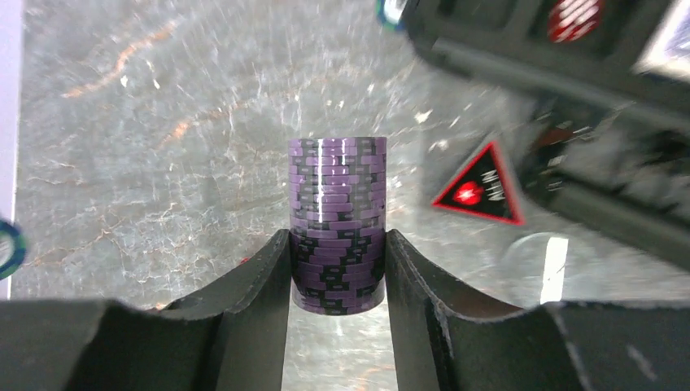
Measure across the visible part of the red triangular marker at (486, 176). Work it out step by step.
True size: about 5.0 cm
Opposite edges: (477, 215), (495, 141)
Size in the image = sqrt((495 - 477)^2 + (215 - 141)^2) = 76 px
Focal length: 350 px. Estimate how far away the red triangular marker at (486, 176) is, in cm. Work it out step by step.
Depth = focal length * true size / size in the image = 350 * 5.0 / 76 = 23.0 cm
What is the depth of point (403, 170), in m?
0.26
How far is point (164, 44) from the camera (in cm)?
34.5
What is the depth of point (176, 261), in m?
0.34
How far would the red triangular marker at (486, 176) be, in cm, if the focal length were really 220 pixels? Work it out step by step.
Depth = focal length * true size / size in the image = 220 * 5.0 / 76 = 14.5 cm
